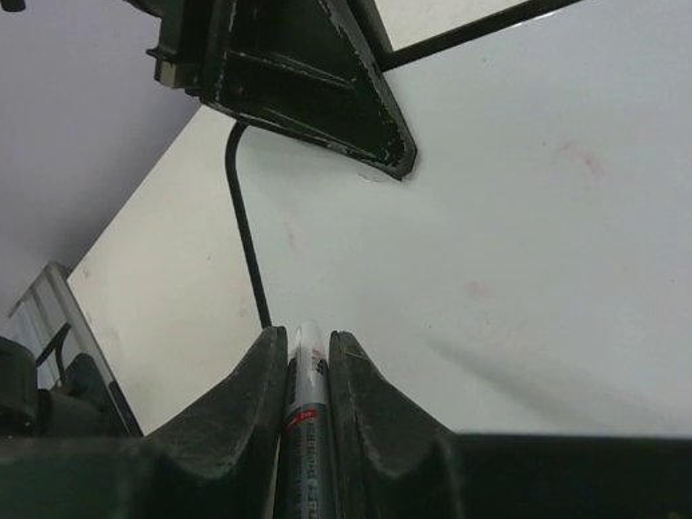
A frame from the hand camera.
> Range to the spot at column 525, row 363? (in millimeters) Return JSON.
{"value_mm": 208}
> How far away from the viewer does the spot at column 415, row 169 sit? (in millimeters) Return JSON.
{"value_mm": 224}
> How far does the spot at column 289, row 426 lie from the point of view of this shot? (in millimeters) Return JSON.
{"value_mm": 105}
